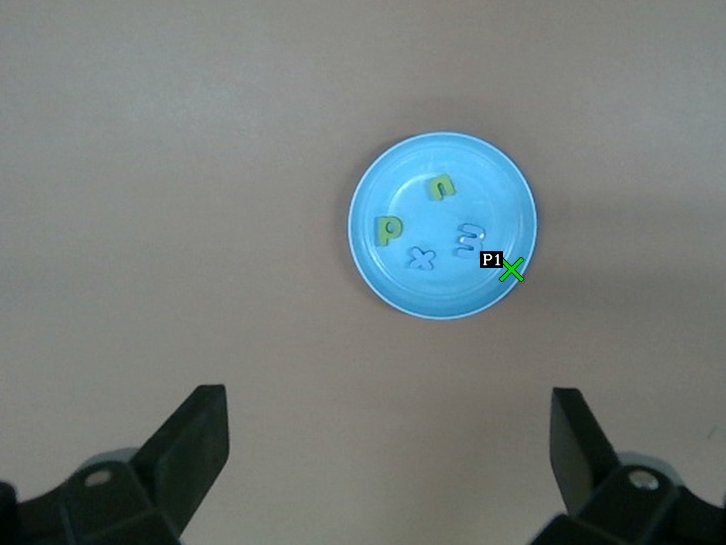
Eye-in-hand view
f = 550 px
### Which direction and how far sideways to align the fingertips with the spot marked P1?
right by 4.1 inches

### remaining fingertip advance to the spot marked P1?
~16.9 inches

